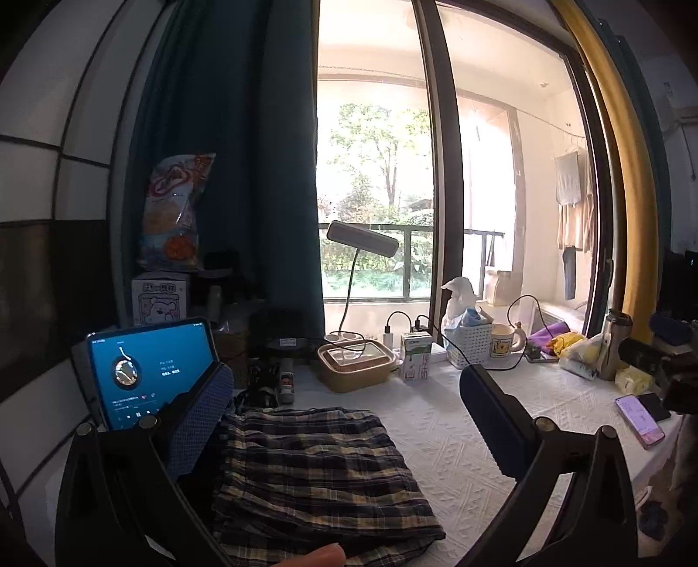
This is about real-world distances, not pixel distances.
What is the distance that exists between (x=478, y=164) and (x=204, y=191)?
7.517 ft

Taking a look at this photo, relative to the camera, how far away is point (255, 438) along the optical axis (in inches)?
11.42

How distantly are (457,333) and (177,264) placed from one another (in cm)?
67.5

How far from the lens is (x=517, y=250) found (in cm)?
211.5

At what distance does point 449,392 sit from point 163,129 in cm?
98.6

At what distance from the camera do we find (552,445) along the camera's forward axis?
5.0 centimetres

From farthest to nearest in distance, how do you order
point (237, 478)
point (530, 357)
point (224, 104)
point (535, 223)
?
point (535, 223) > point (530, 357) > point (224, 104) > point (237, 478)

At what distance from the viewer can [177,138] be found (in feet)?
1.75

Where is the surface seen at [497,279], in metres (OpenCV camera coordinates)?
(1.351, -0.081, 2.152)

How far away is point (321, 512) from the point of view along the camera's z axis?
8.28 inches

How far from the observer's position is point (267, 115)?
1.550 ft

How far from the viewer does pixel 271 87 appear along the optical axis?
0.45m

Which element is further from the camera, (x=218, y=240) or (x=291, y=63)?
(x=218, y=240)

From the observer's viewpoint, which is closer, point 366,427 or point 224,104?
point 366,427

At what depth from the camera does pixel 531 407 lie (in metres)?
0.41

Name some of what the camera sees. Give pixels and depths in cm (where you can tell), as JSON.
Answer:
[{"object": "mug", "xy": [504, 345], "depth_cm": 61.6}, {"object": "lidded food box", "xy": [356, 364], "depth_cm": 54.4}, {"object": "desk lamp", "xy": [362, 238], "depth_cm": 55.8}, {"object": "white quilted tabletop", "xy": [458, 458], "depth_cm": 32.7}, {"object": "phone", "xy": [639, 421]}, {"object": "steel flask", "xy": [613, 345]}]

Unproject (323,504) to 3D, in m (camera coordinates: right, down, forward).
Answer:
(-0.026, 0.234, 0.220)

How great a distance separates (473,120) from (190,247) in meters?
2.53
